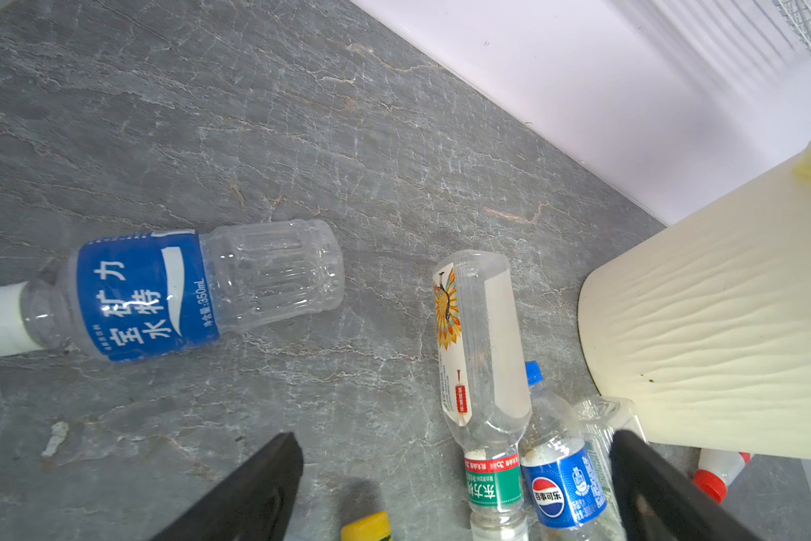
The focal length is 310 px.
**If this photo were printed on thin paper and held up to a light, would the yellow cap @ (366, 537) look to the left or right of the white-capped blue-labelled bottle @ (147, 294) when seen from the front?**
right

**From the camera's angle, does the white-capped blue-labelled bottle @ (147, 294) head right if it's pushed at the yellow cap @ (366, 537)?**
yes

